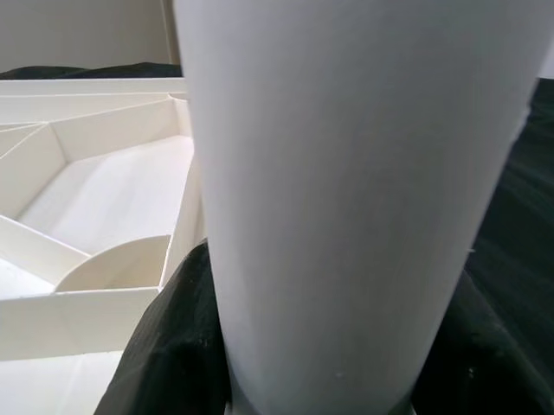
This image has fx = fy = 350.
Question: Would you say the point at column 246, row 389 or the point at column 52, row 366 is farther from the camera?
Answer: point at column 52, row 366

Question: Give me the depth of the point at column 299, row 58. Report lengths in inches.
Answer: 1.5

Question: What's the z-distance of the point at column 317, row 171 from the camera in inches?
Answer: 1.8

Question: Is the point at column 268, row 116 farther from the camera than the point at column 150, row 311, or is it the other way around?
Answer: point at column 150, row 311

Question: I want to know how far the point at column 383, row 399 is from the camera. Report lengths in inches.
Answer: 2.3

